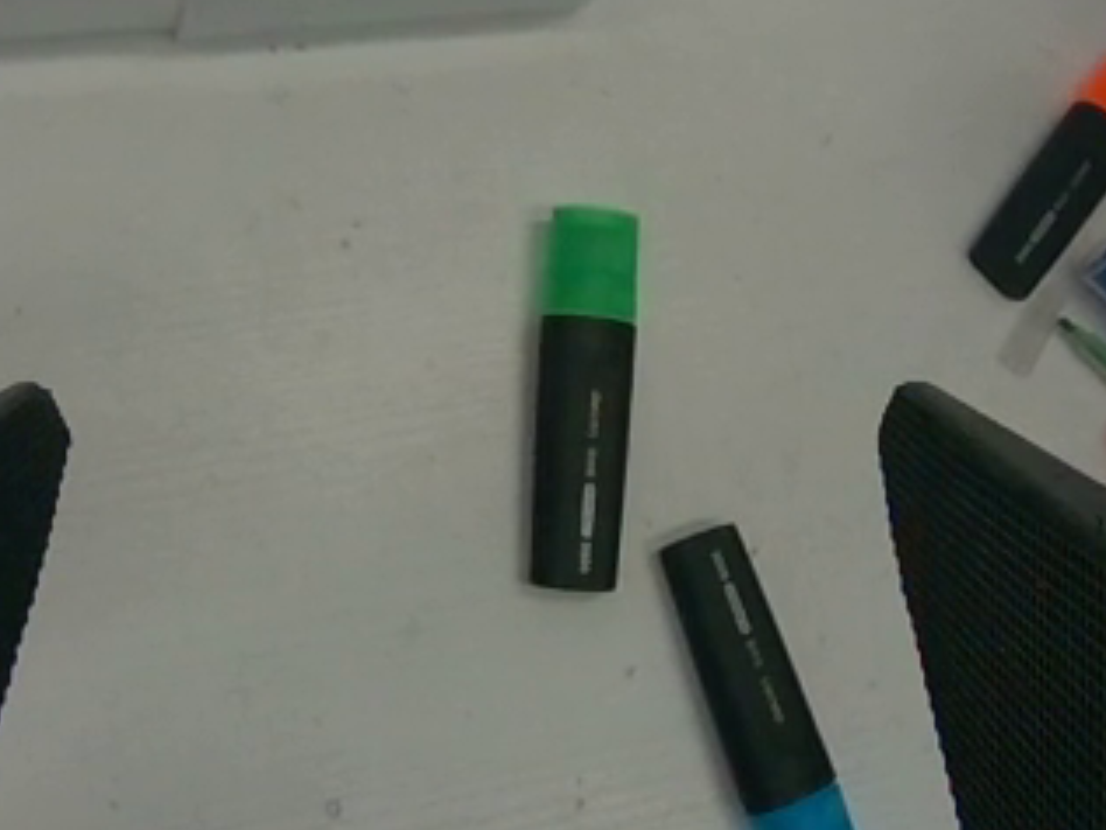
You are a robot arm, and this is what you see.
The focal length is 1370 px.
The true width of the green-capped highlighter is 25 mm.
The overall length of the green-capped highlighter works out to 104 mm.
